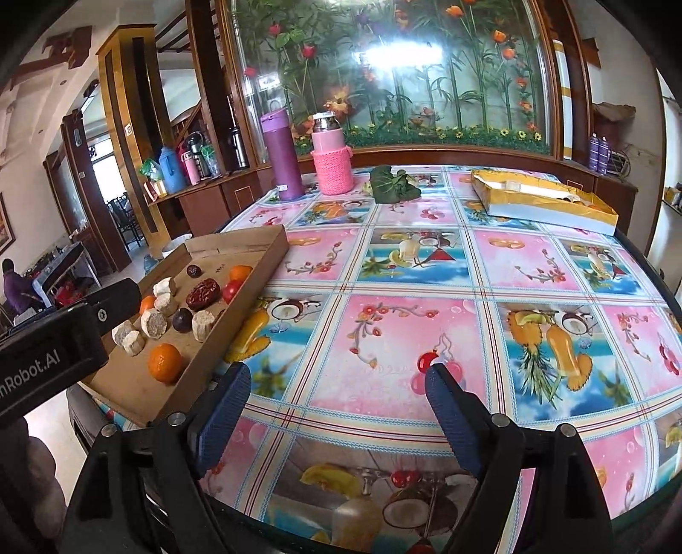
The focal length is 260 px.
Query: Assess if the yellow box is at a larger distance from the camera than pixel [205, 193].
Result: nope
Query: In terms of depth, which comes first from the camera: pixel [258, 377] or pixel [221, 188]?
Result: pixel [258, 377]
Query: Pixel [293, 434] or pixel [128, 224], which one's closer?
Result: pixel [293, 434]
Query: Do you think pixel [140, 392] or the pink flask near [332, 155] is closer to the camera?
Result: pixel [140, 392]
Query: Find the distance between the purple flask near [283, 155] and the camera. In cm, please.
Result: 52.1 centimetres
